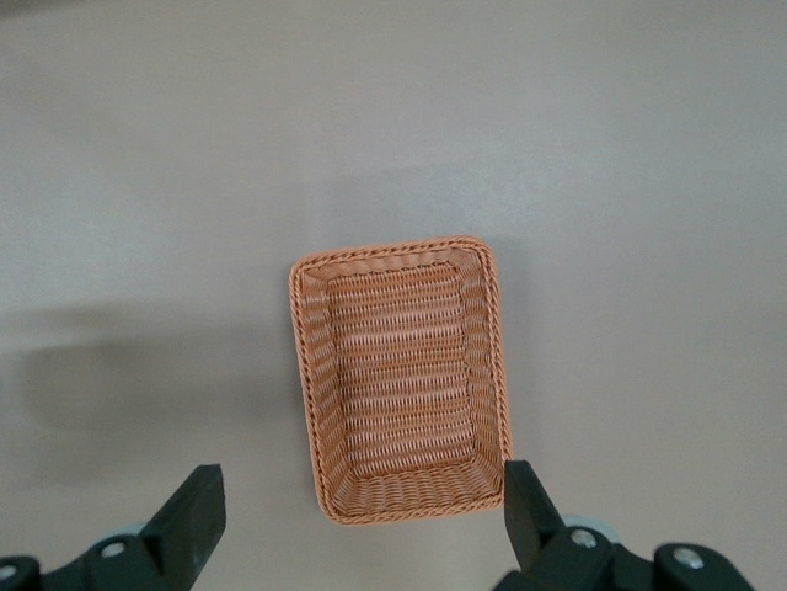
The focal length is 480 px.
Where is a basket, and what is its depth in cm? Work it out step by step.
Pixel: (397, 320)
Edge pixels: (388, 245), (420, 517)
Apparent size = sqrt((420 - 388)^2 + (517 - 245)^2) = 274 px
Actual size ≈ 33.9 cm
Depth = focal length * actual size / apparent size = 480 * 33.9 / 274 = 59.4 cm
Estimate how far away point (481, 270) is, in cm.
56.3
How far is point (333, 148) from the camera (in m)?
0.599
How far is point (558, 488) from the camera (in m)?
0.645
